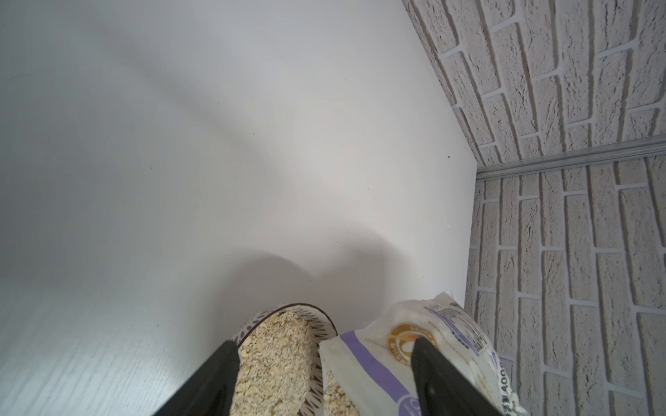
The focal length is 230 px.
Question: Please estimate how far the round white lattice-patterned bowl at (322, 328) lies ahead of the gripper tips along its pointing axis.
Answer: Something like 0.082 m.

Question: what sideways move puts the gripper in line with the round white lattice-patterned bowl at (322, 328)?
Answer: Approximately 0.005 m left.

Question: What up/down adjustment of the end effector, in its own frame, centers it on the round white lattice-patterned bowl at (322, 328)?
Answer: Go 0.095 m down.

